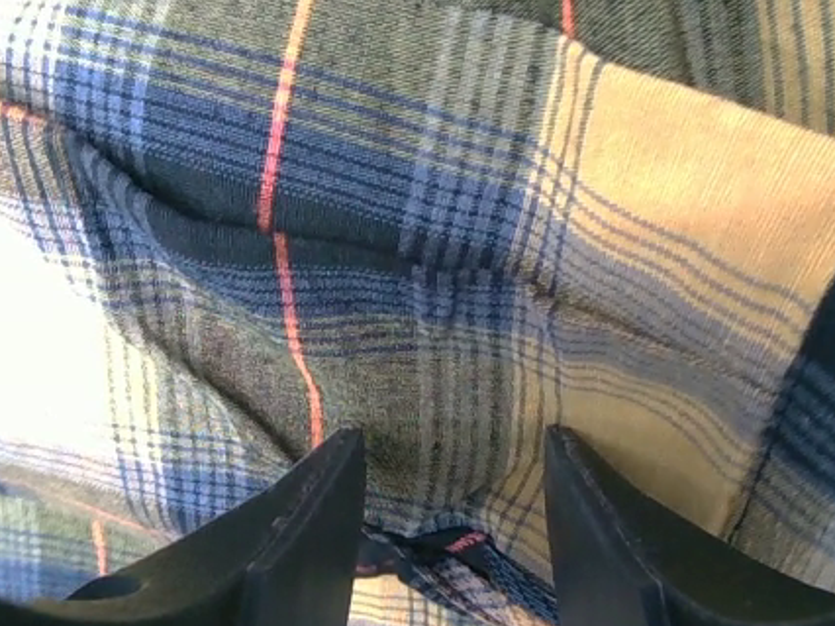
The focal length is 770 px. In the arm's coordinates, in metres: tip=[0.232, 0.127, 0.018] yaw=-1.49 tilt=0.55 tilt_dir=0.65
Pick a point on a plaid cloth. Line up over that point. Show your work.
Plaid cloth: pixel (183, 218)
Going straight down, the gripper lands at: (454, 445)
Offset right in the picture ~ -0.045 m
Offset up in the picture ~ 0.045 m
Picture right, in the arm's axes = (cos(yaw), sin(yaw)) = (cos(-1.49), sin(-1.49)) = (0.081, -0.997)
Picture up, in the arm's axes = (-sin(yaw), cos(yaw)) = (0.997, 0.081)
Move = offset right * picture right + offset up * picture up = -0.045 * (0.081, -0.997) + 0.045 * (0.997, 0.081) = (0.041, 0.049) m
Target = tip + move = (0.232, 0.127) + (0.041, 0.049) = (0.273, 0.176) m
Distance to move = sqrt(0.041**2 + 0.049**2) = 0.064 m
Lined up before moving (within 0.02 m)? 0.064 >= 0.02, so no
